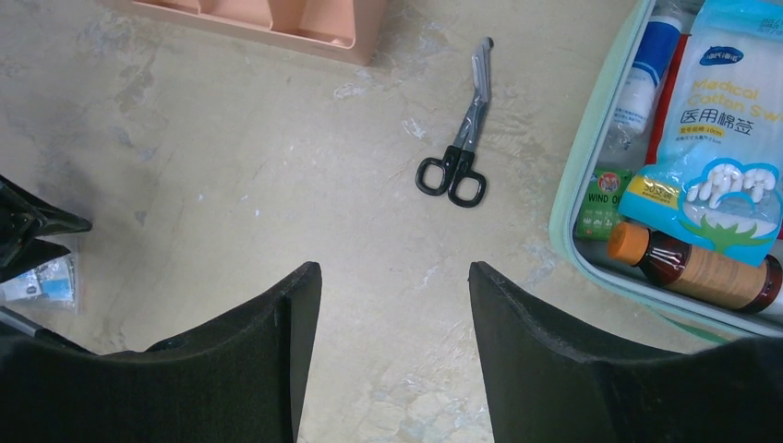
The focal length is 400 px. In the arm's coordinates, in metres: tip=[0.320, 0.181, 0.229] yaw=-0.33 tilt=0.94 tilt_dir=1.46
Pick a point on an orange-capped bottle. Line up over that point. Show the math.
Orange-capped bottle: pixel (683, 268)
Where the gripper would land: (464, 247)
Gap right in the picture ≈ 0.153 m
Gap up in the picture ≈ -0.010 m
Picture right, in the arm's axes = (cos(yaw), sin(yaw)) = (cos(-0.33), sin(-0.33)) = (0.946, -0.324)
Picture up, in the arm's axes = (-sin(yaw), cos(yaw)) = (0.324, 0.946)
Move = gap right × picture right + gap up × picture up = 0.153 × (0.946, -0.324) + (-0.010) × (0.324, 0.946) = (0.141, -0.059) m
Goal = tip + move = (0.320, 0.181) + (0.141, -0.059) = (0.461, 0.122) m
Distance to move = √(0.141² + (-0.059)²) = 0.153 m
Lined up to begin with (within 0.02 m)? 0.153 ≥ 0.02, so no
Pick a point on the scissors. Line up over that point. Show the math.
Scissors: pixel (455, 163)
Where the gripper would land: (464, 247)
Gap right in the picture ≈ -0.008 m
Gap up in the picture ≈ 0.075 m
Picture right, in the arm's axes = (cos(yaw), sin(yaw)) = (cos(-0.33), sin(-0.33)) = (0.946, -0.324)
Picture up, in the arm's axes = (-sin(yaw), cos(yaw)) = (0.324, 0.946)
Move = gap right × picture right + gap up × picture up = -0.008 × (0.946, -0.324) + 0.075 × (0.324, 0.946) = (0.017, 0.074) m
Goal = tip + move = (0.320, 0.181) + (0.017, 0.074) = (0.337, 0.255) m
Distance to move = √(0.017² + 0.074²) = 0.076 m
Lined up to begin with (within 0.02 m)? 0.076 ≥ 0.02, so no
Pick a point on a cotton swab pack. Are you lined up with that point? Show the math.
Cotton swab pack: pixel (703, 196)
Where the gripper would land: (464, 247)
Gap right in the picture ≈ 0.163 m
Gap up in the picture ≈ 0.038 m
Picture right, in the arm's axes = (cos(yaw), sin(yaw)) = (cos(-0.33), sin(-0.33)) = (0.946, -0.324)
Picture up, in the arm's axes = (-sin(yaw), cos(yaw)) = (0.324, 0.946)
Move = gap right × picture right + gap up × picture up = 0.163 × (0.946, -0.324) + 0.038 × (0.324, 0.946) = (0.167, -0.017) m
Goal = tip + move = (0.320, 0.181) + (0.167, -0.017) = (0.487, 0.164) m
Distance to move = √(0.167² + (-0.017)²) = 0.168 m
Lined up (within 0.02 m)? 0.168 ≥ 0.02, so no
